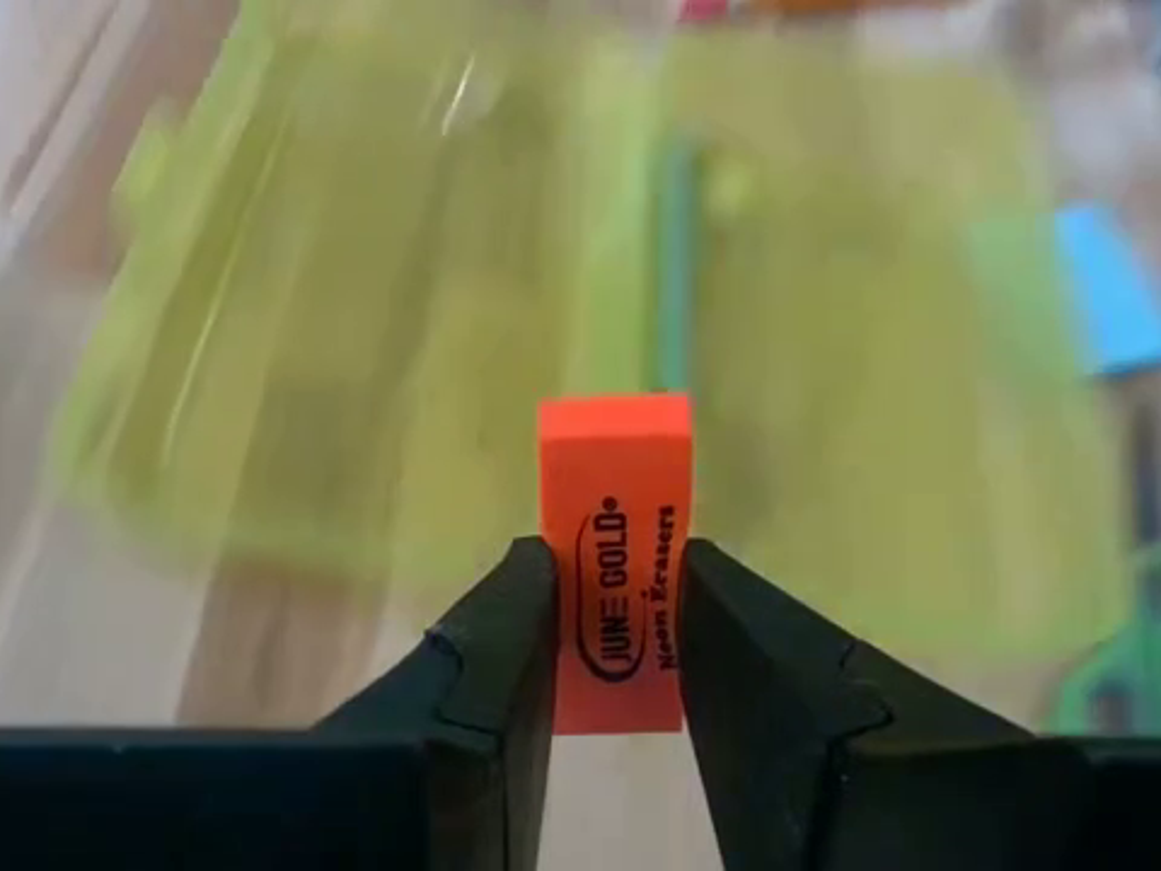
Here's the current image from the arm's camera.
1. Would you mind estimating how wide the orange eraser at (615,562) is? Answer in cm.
1.6 cm
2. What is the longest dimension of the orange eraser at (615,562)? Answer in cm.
4.6 cm
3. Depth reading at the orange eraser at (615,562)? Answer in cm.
10.0 cm
